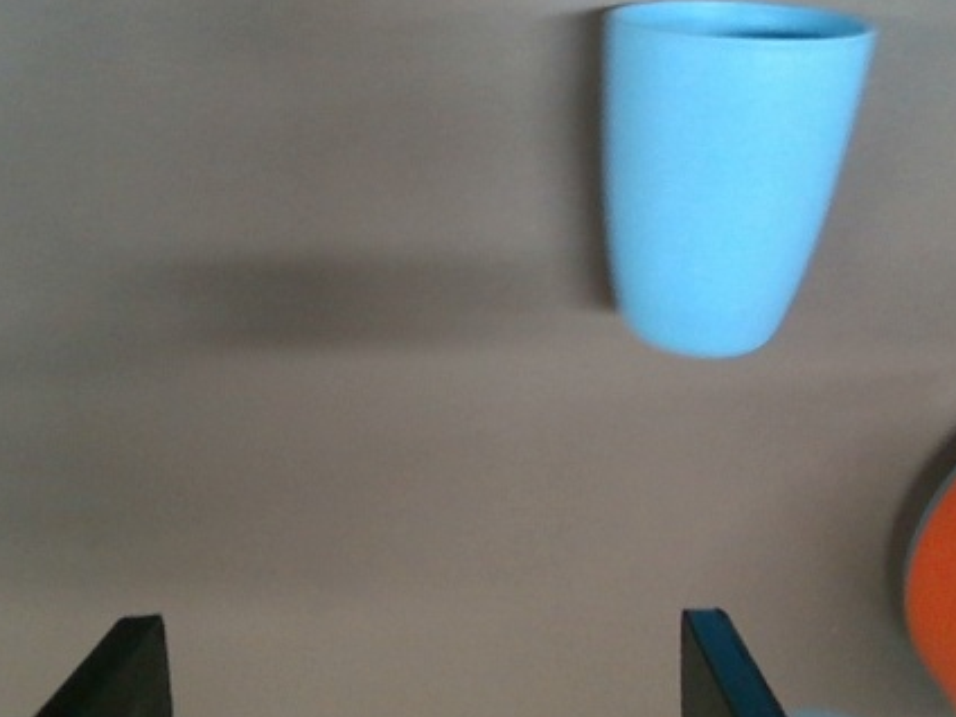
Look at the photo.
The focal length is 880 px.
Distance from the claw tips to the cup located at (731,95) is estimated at one hundred sixty-one millimetres.
